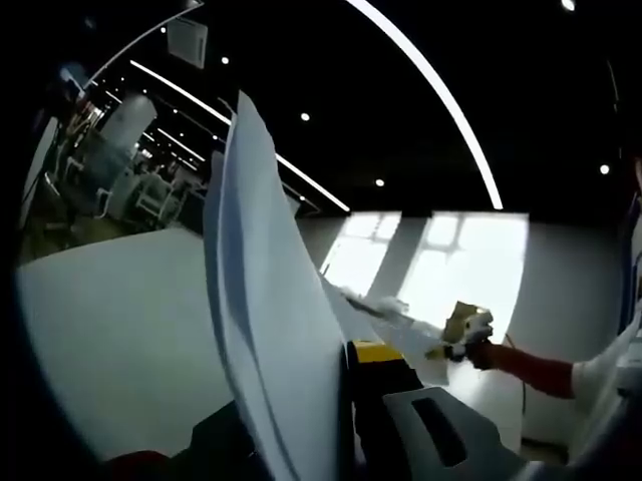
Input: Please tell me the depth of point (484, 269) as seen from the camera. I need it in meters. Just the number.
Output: 2.32
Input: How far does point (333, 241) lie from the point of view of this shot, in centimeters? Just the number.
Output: 515
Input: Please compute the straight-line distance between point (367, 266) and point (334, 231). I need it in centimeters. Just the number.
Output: 168
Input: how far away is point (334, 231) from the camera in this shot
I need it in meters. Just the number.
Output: 5.32
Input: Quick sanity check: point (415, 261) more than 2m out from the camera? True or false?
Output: True.
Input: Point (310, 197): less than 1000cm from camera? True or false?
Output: True.
